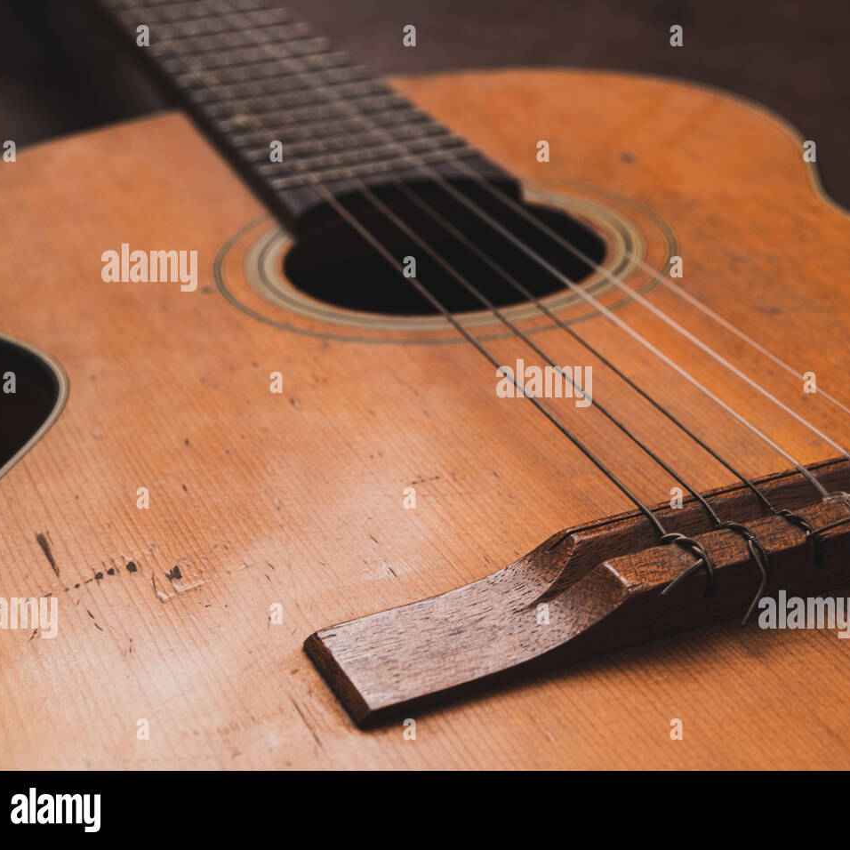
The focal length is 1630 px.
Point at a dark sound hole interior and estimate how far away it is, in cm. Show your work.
Location: (395, 295)
Opposite edges: (284, 258), (603, 246)
Span in the image = √((603 − 284)² + (258 − 246)²) = 319 px
Real span ≈ 8.5 cm
Depth = focal length × real span / span in the image = 1630 × 8.5 / 319 = 43.4 cm
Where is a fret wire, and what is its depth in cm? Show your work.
Location: (370, 152)
Opposite edges: (256, 165), (467, 142)
Span in the image = √((467 − 256)² + (165 − 142)²) = 212 px
Real span ≈ 5.8 cm
Depth = focal length × real span / span in the image = 1630 × 5.8 / 212 = 44.6 cm
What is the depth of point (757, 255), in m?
0.409
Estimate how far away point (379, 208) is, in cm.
42.1
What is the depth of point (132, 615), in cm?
30.4
